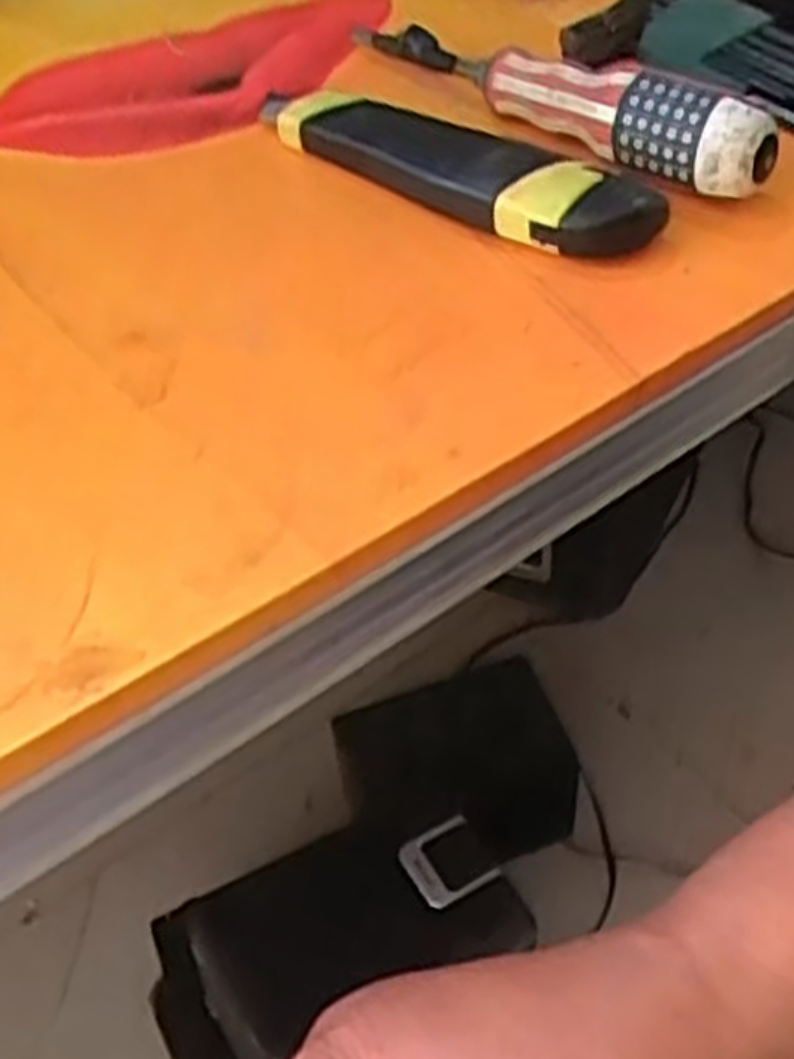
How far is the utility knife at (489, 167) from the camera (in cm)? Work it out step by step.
Edge pixels: (262, 111), (658, 236)
Real size across the line of sight ≈ 13.8 cm
Size in the image = √((658 − 262)² + (236 − 111)²) = 415 px
Focal length ≈ 1190 px
Depth = focal length × real size / size in the image = 1190 × 13.8 / 415 = 39.6 cm
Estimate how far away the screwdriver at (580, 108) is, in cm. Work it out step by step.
Edge pixels: (375, 32), (771, 175)
Real size across the line of sight ≈ 14.9 cm
Size in the image = √((771 − 375)² + (175 − 32)²) = 421 px
Depth = focal length × real size / size in the image = 1190 × 14.9 / 421 = 42.1 cm
